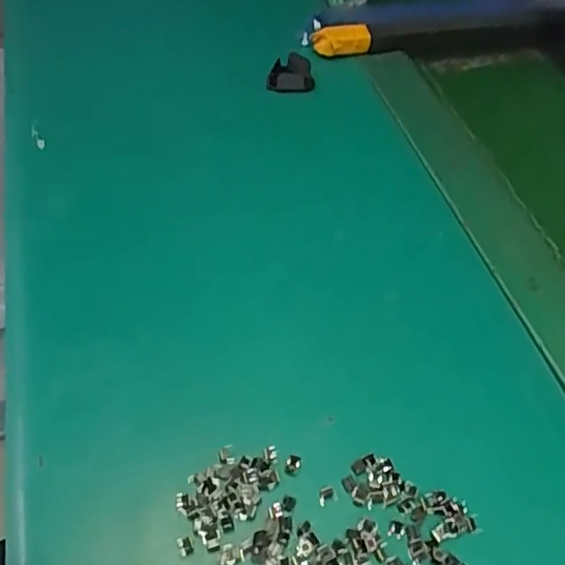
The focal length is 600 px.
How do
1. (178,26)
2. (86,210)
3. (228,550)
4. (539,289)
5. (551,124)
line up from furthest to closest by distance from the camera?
1. (178,26)
2. (86,210)
3. (551,124)
4. (539,289)
5. (228,550)

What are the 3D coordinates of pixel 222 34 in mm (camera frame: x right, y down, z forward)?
(-80, -332, 805)

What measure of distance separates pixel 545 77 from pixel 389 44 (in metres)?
0.15

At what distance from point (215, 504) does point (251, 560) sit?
3.0cm

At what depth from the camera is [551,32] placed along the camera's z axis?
0.58 m

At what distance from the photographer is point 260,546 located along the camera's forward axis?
277mm

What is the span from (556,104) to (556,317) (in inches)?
9.54

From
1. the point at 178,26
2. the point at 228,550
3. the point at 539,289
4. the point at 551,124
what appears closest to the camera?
the point at 228,550

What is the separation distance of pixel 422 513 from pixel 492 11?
0.50 metres

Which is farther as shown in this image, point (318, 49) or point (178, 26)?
point (178, 26)

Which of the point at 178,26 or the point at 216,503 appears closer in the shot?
the point at 216,503

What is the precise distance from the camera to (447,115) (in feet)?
1.67

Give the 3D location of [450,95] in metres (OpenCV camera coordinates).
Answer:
(0.148, -0.164, 0.530)

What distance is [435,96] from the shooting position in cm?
52.5

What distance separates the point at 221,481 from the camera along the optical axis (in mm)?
297

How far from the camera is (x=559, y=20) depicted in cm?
57.9

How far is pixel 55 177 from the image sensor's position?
629 millimetres

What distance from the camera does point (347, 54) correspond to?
1.801 feet

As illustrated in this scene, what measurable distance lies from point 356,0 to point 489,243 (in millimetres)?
332

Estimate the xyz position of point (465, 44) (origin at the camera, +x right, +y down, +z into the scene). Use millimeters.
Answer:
(172, -225, 569)

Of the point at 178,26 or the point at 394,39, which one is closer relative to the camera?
the point at 394,39

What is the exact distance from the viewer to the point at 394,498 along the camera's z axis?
11.76 inches

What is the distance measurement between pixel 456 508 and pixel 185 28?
0.69m
